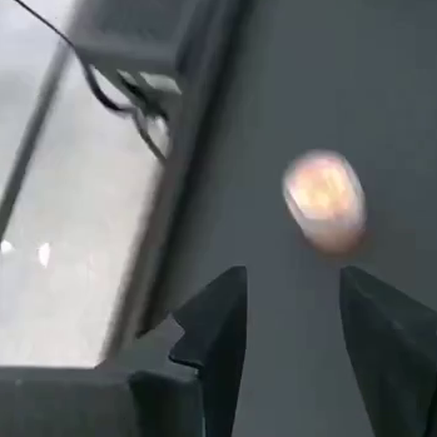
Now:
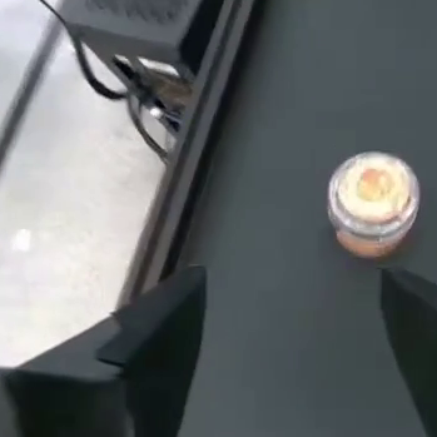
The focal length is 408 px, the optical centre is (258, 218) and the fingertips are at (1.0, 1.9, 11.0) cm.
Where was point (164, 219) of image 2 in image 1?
[156, 228]
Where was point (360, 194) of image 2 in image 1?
[308, 194]
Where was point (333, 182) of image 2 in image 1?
[287, 180]
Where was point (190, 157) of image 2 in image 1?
[175, 166]
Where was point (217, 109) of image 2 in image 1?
[203, 118]
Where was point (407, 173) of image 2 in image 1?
[345, 175]
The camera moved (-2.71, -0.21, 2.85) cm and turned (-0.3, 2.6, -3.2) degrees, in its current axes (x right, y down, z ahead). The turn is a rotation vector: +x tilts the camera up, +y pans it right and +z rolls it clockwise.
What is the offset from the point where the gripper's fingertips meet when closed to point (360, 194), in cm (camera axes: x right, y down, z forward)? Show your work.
Match in image 1: (308, 194)
Lens distortion: small
With the camera's turn undone = (308, 194) rotated by (0.3, -2.6, 3.2) degrees = (291, 194)
Disparity in x = 291 - 360 = -69 px
Pixels from centre = 291 - 258 = 33 px
Depth = (focal length * move right - pixels from centre * move ahead) / disparity = (408 * (-2.71) - 33 * 2.85) / (-69) = (-1105.68 - 94.05) / (-69) = -1199.73 / (-69) = 17.4 cm
Right of the camera = (x - centre x) * depth / focal length = (360 - 258) * 17.4 / 408 = 4.3 cm
Down from the camera = (y - centre y) * depth / focal length = (194 - 218) * 17.4 / 408 = -1.0 cm
From the fingertips = (right, down, depth) - fingertips = (4.3, -1.0, 17.4) - (1.0, 1.9, 11.0) = (3.3, -2.9, 6.4) cm
Between the fingers? no
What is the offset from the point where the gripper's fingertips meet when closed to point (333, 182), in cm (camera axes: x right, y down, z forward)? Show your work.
Match in image 1: (287, 180)
Lens distortion: small
With the camera's turn undone = (287, 180) rotated by (0.3, -2.6, 3.2) degrees = (271, 179)
Disparity in x = 271 - 333 = -62 px
Pixels from centre = 271 - 258 = 13 px
Depth = (focal length * move right - pixels from centre * move ahead) / disparity = (408 * (-2.71) - 13 * 2.85) / (-62) = (-1105.68 - 37.05) / (-62) = -1142.73 / (-62) = 18.4 cm
Right of the camera = (x - centre x) * depth / focal length = (333 - 258) * 18.4 / 408 = 3.4 cm
Down from the camera = (y - centre y) * depth / focal length = (182 - 218) * 18.4 / 408 = -1.6 cm
From the fingertips = (right, down, depth) - fingertips = (3.4, -1.6, 18.4) - (1.0, 1.9, 11.0) = (2.4, -3.5, 7.4) cm
Between the fingers? no
